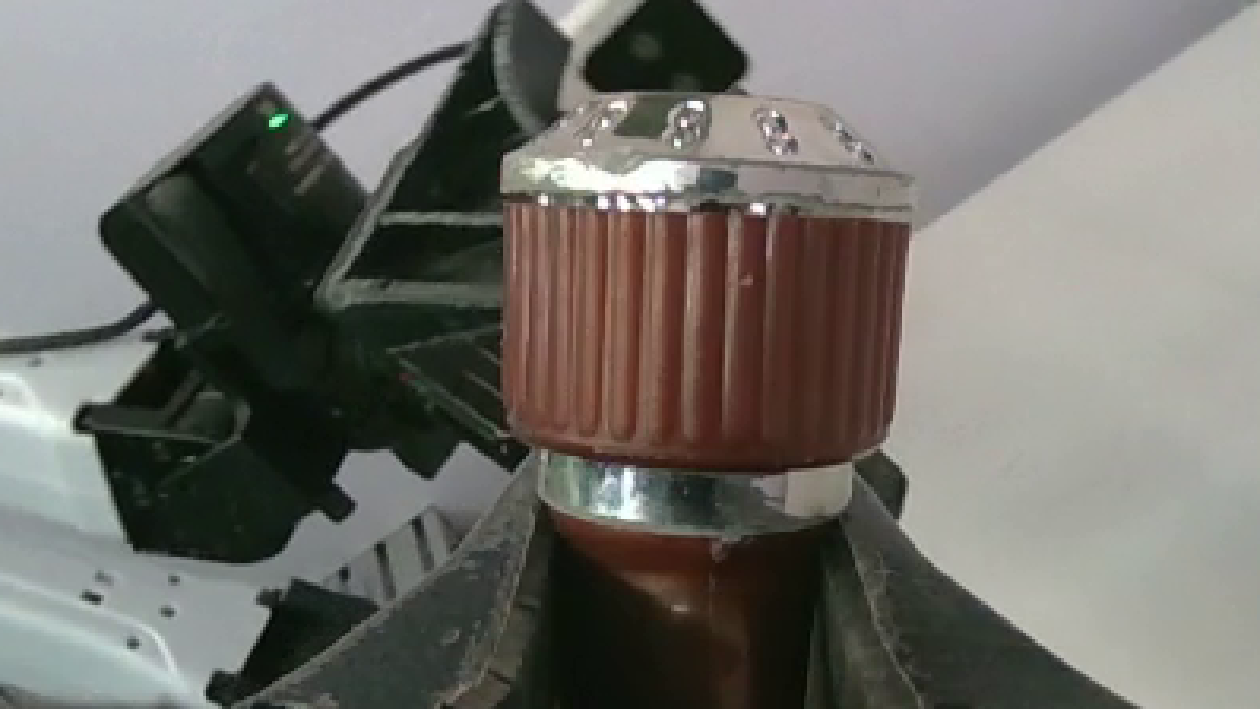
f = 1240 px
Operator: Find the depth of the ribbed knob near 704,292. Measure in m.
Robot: 0.106
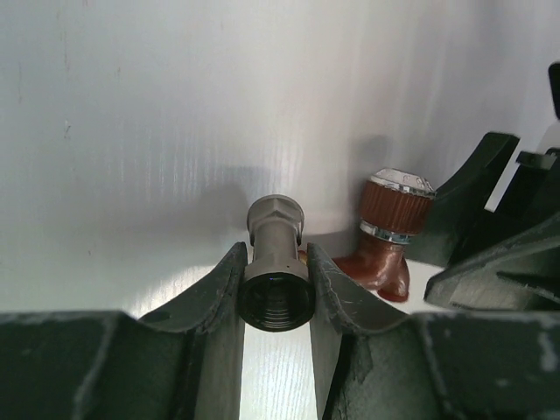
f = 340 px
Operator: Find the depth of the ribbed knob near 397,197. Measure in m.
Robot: 0.184
